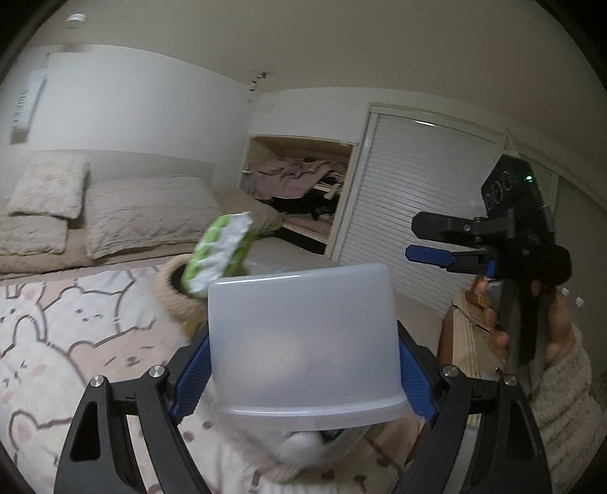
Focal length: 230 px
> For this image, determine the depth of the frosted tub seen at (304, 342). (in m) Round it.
0.09 meters
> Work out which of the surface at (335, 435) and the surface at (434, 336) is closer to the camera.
the surface at (335, 435)
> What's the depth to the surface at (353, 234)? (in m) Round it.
1.10 meters
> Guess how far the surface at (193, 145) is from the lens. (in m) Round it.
1.15 meters
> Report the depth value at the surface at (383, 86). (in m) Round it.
0.86 meters
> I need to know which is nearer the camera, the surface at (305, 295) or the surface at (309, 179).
the surface at (305, 295)
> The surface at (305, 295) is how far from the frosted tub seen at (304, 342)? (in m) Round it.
0.02 meters
